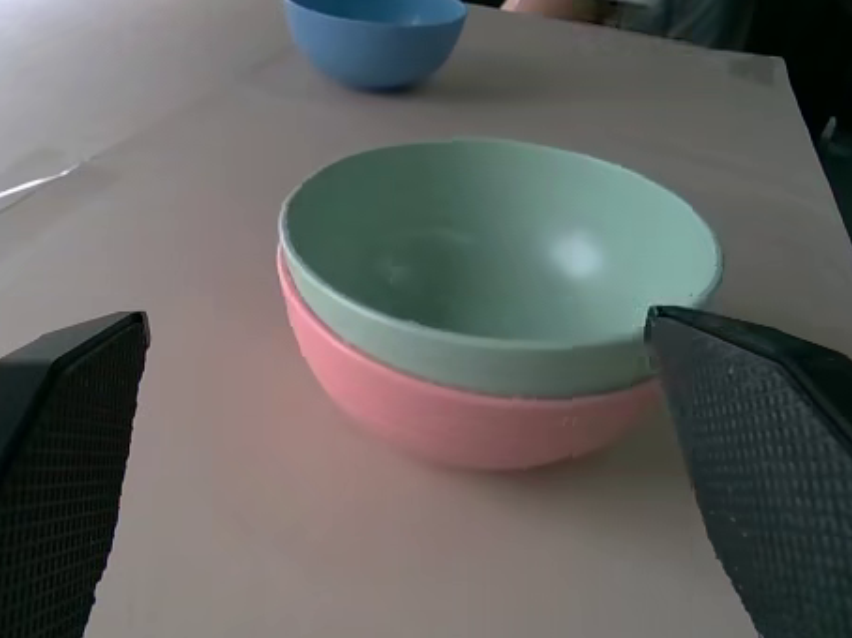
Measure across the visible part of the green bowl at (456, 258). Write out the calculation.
Real size ≈ 13.2 cm
Edge pixels: (280, 226), (703, 305)
Size in pixels = √((703 - 280)² + (305 - 226)²) = 430 px
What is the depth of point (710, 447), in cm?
8.6
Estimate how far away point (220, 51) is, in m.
0.59
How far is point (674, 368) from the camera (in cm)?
9.8
